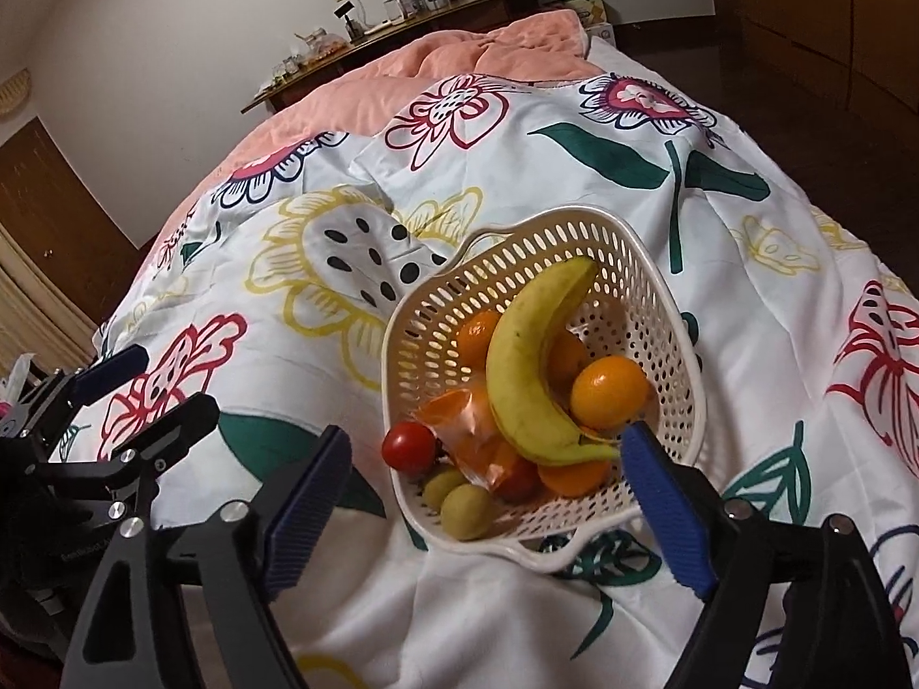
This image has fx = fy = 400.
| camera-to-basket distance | 23.2 cm |
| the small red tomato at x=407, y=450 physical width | 2.9 cm |
